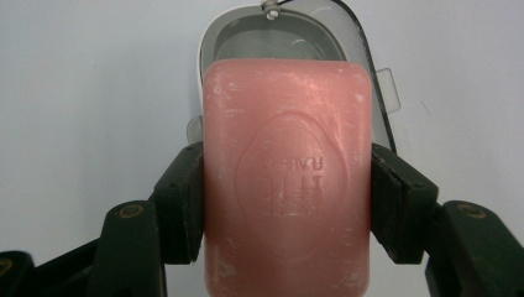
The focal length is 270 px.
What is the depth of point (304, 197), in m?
0.073
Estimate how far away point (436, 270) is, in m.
0.063
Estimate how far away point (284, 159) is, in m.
0.073
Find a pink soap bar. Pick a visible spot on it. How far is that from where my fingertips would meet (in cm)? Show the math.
Where the fingertips would meet: pixel (282, 164), depth: about 11.2 cm
Pink soap bar: pixel (288, 107), depth: about 7.3 cm
Forward = object depth - fingertip depth = 7.3 - 11.2 = -3.9 cm
Right of the fingertips: about -0.1 cm
Down from the fingertips: about -1.8 cm
Straight-line distance = sqrt(forward^2 + right^2 + down^2) = sqrt((-3.9)^2 + (-0.1)^2 + (-1.8)^2) = 4.3 cm
